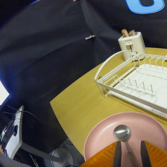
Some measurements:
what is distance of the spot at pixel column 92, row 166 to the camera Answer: It's roughly 7.1 cm from the lens.
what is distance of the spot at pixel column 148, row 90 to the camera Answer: It's roughly 27.9 cm from the lens.
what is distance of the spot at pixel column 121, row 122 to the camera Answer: It's roughly 22.7 cm from the lens.
